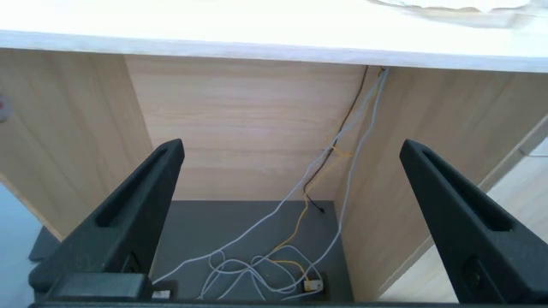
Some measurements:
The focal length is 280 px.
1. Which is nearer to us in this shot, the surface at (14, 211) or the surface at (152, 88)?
Looks like the surface at (152, 88).
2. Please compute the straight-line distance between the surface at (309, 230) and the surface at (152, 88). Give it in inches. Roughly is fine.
Around 31 in, point to point.
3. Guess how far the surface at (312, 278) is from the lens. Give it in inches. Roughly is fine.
Maybe 42 in.
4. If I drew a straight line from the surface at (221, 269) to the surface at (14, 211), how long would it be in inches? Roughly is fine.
Close to 31 in.
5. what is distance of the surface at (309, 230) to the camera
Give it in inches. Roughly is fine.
I'd estimate 47 in.
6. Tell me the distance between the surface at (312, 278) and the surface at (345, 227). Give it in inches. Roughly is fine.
Roughly 9 in in a straight line.
